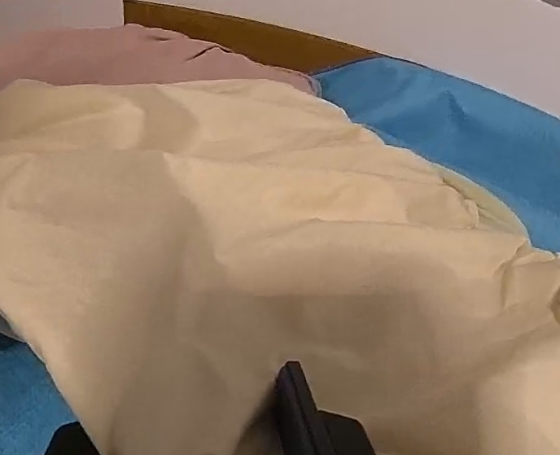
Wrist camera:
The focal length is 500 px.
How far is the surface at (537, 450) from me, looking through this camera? It's roughly 0.119 metres from the lens.
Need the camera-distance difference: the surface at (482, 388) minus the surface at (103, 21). Close to -0.509 metres.
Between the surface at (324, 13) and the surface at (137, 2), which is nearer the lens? The nearer one is the surface at (324, 13).
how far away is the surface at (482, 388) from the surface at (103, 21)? My estimate is 0.683 metres.
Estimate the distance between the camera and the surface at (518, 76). Looks like 0.364 metres.
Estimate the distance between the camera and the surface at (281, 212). Maybe 0.198 metres.
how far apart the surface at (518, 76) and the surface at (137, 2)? Straight line: 0.454 metres.
